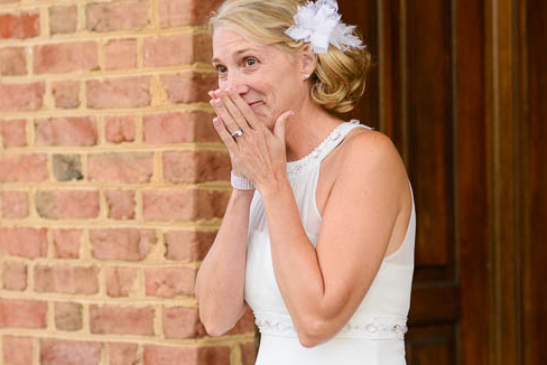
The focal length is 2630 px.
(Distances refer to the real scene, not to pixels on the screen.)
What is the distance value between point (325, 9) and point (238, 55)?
0.22 meters

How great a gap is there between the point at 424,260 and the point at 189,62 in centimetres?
139

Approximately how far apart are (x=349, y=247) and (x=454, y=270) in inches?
124

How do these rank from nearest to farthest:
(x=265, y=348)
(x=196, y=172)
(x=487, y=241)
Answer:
1. (x=265, y=348)
2. (x=196, y=172)
3. (x=487, y=241)

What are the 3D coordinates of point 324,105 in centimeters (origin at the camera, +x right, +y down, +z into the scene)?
(12, -18, 599)

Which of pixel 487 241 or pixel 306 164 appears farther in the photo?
pixel 487 241

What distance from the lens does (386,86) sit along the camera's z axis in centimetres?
819

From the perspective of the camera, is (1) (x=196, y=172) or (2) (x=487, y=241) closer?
(1) (x=196, y=172)

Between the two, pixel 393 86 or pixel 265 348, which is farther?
pixel 393 86

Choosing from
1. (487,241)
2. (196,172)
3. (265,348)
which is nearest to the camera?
(265,348)

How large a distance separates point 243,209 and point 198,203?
1459 millimetres

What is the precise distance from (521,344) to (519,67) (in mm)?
918

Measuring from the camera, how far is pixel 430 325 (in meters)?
8.47

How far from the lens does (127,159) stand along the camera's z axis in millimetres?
7641

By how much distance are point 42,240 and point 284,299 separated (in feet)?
8.46

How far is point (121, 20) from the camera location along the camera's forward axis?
7.65 metres

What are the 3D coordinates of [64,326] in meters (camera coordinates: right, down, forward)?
(-0.63, 0.43, 7.91)

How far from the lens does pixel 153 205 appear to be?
7.52m

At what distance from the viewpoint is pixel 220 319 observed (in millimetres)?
6030

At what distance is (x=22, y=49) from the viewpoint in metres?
8.04

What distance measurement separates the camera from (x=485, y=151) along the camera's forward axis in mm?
8662

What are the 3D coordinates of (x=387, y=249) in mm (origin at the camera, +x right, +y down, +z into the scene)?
(246, 144, 5680)

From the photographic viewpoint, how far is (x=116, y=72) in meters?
7.68
